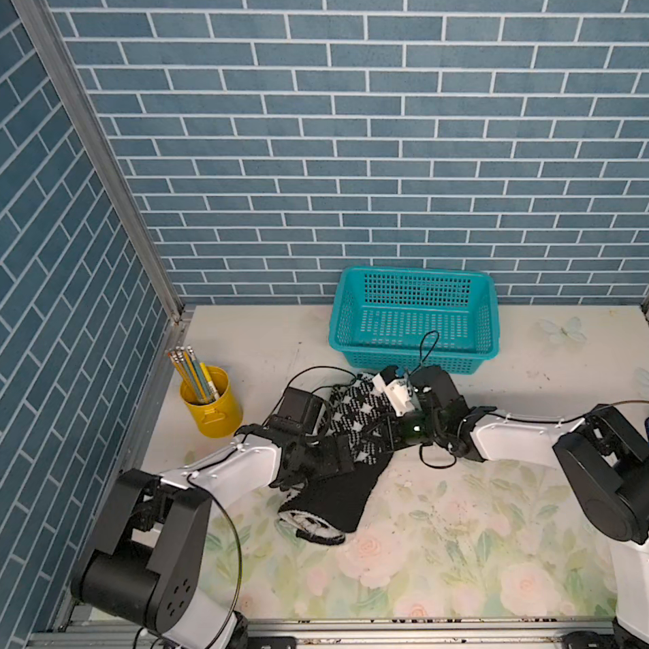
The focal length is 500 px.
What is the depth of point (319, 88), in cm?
87.2
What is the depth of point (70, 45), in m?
0.819
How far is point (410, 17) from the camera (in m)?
0.786
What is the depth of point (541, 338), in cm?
119.2
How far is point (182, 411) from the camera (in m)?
0.953
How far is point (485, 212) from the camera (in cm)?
106.6
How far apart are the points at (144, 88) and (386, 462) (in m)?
0.788
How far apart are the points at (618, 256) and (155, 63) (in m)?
1.004
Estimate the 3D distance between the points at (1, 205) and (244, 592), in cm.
69.0
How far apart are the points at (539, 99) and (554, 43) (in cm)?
9.0
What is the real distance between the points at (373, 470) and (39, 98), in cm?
82.9
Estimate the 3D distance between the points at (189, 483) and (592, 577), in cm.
67.9
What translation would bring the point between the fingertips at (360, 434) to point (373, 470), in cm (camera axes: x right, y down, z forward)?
2.5, 6.4, -1.4
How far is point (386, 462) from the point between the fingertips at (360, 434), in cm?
7.1
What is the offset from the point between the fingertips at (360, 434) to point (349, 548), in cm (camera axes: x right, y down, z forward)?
-1.4, 18.5, -7.2
